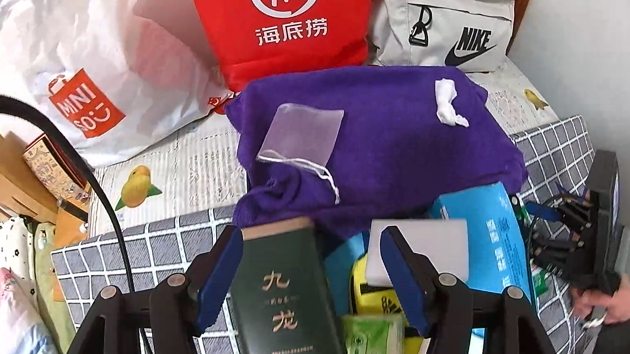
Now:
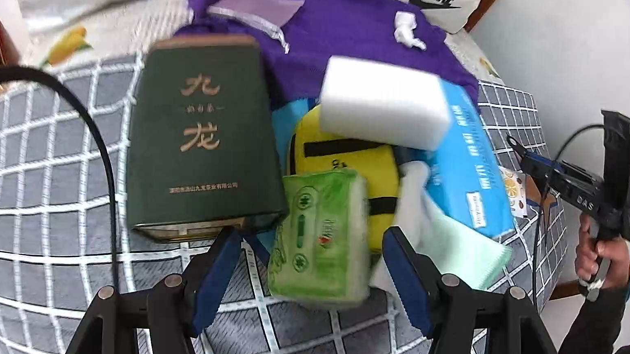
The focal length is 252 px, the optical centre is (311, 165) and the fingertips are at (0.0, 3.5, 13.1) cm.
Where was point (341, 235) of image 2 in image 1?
out of view
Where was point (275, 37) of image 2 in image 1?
[324, 178]
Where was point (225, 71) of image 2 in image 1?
[289, 263]
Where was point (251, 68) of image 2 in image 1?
[308, 252]
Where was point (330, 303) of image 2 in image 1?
out of view
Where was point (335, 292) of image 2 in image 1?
out of view
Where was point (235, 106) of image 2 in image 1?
[302, 292]
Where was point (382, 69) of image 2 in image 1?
[415, 226]
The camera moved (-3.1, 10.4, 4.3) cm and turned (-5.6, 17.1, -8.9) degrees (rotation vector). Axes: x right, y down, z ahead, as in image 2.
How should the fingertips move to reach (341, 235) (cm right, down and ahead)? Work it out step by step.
In image 1: out of view, so can't triangulate
Depth ≈ 12.2 cm
Right of the camera = (x − centre x) × depth ÷ focal length = (341 − 311) × 12.2 ÷ 252 = 1.5 cm
Down from the camera = (y − centre y) × depth ÷ focal length = (235 − 165) × 12.2 ÷ 252 = 3.4 cm
From the fingertips = (right, down, depth) − fingertips = (1.5, 3.4, 12.2) − (0.0, 3.5, 13.1) = (1.5, -0.1, -0.9) cm
Would the fingertips close on that exact spot? yes
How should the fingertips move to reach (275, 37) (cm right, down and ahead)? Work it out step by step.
In image 1: (324, 178)
Lens distortion: too large to triangulate
Depth ≈ 21.5 cm
Right of the camera ≈ -3.4 cm
Down from the camera ≈ -12.2 cm
From the fingertips = (right, down, depth) − fingertips = (-3.4, -12.2, 21.5) − (0.0, 3.5, 13.1) = (-3.4, -15.7, 8.4) cm
Would the fingertips close on that exact spot? no
